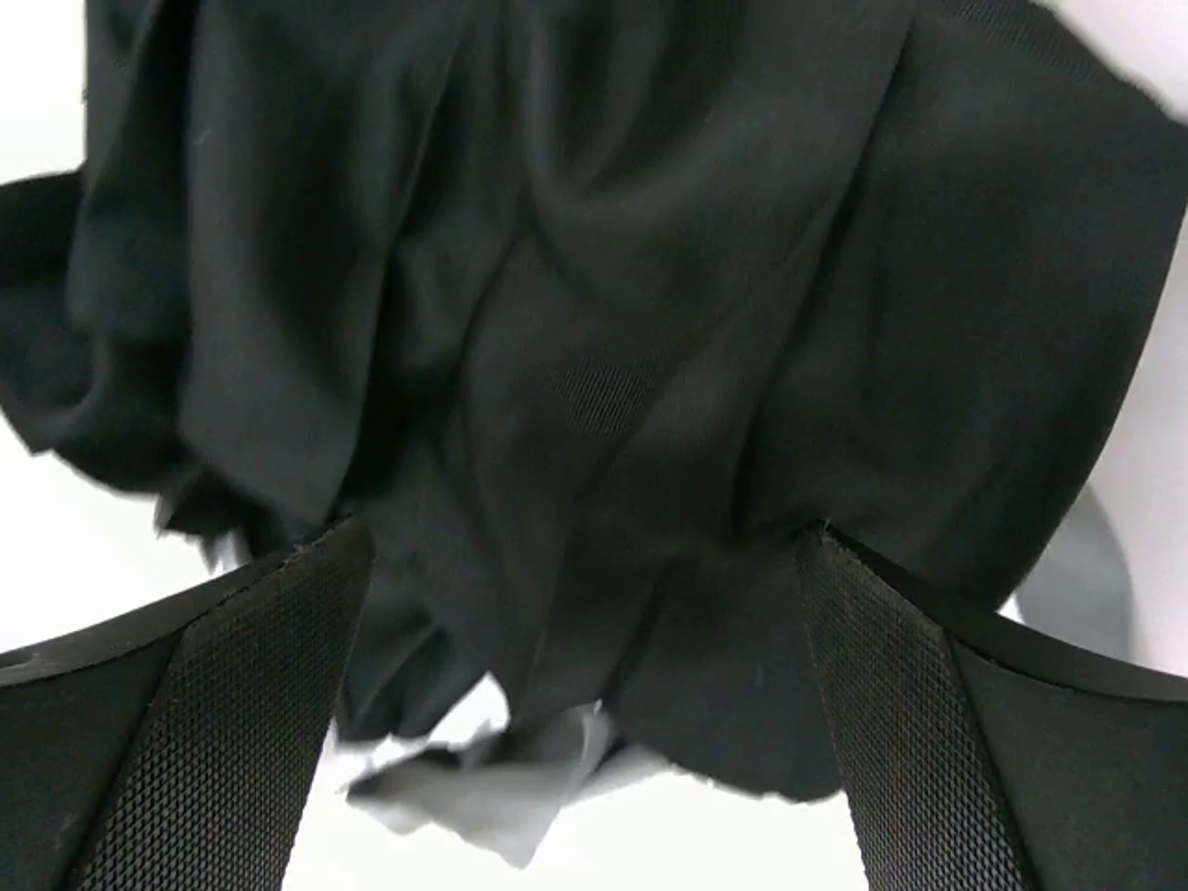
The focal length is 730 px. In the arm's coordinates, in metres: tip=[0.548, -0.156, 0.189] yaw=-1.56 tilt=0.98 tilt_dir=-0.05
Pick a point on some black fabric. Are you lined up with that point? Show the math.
Black fabric: pixel (591, 296)
Where the gripper would land, going straight down: (581, 533)
Error right in the picture ≈ 0.000 m
Error up in the picture ≈ 0.046 m
Picture right, in the arm's axes = (cos(yaw), sin(yaw)) = (cos(-1.56), sin(-1.56)) = (0.011, -1.000)
Picture up, in the arm's axes = (-sin(yaw), cos(yaw)) = (1.000, 0.011)
Move = error right × picture right + error up × picture up = 0.000 × (0.011, -1.000) + 0.046 × (1.000, 0.011) = (0.046, 0.001) m
Target = tip + move = (0.548, -0.156) + (0.046, 0.001) = (0.594, -0.155) m
Length of the move = √(0.046² + 0.001²) = 0.046 m
Lined up (within 0.02 m)? 0.046 ≥ 0.02, so no
